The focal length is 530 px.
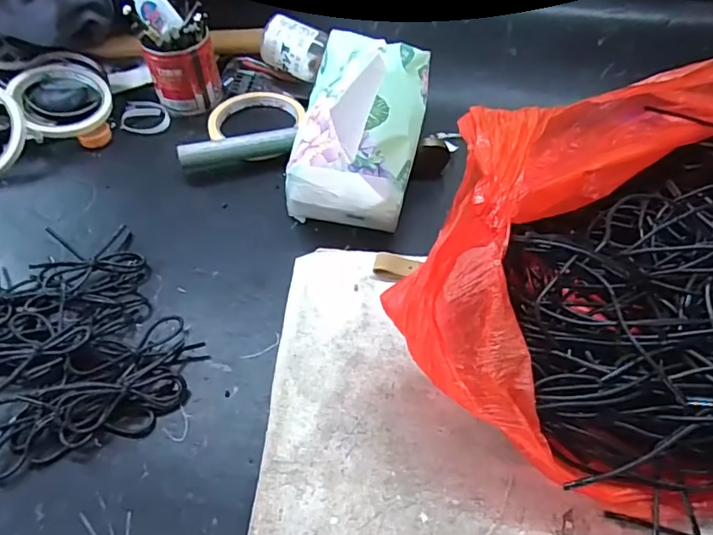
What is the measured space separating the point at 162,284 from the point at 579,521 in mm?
315

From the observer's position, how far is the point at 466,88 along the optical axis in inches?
21.32

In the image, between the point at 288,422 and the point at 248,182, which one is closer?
the point at 288,422

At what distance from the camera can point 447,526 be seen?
0.883 feet

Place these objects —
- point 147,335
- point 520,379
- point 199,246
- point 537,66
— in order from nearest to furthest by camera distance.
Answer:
point 520,379
point 147,335
point 199,246
point 537,66

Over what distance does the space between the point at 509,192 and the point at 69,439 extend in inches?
11.46

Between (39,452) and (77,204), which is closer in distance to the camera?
(39,452)

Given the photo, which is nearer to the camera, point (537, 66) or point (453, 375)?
point (453, 375)

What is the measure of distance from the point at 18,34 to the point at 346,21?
1.053 ft

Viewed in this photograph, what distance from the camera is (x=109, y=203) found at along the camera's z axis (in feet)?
1.483

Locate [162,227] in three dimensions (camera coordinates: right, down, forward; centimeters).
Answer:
(-16.1, -3.3, 43.4)

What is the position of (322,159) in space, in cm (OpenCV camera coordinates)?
(-2.5, -7.9, 38.4)

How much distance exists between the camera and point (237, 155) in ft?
1.535

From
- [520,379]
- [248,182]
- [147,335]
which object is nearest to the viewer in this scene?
[520,379]

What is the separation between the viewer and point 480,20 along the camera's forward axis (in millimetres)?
535

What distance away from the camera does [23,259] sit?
1.374 ft

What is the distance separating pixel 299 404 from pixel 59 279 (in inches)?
8.26

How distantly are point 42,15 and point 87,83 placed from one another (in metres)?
0.068

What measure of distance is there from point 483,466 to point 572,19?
0.449 metres

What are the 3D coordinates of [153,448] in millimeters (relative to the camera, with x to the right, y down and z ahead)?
(-124, 111, 321)

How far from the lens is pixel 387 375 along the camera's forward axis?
32.2 centimetres

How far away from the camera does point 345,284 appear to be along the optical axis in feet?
1.194

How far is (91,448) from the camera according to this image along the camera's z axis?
31.9 cm
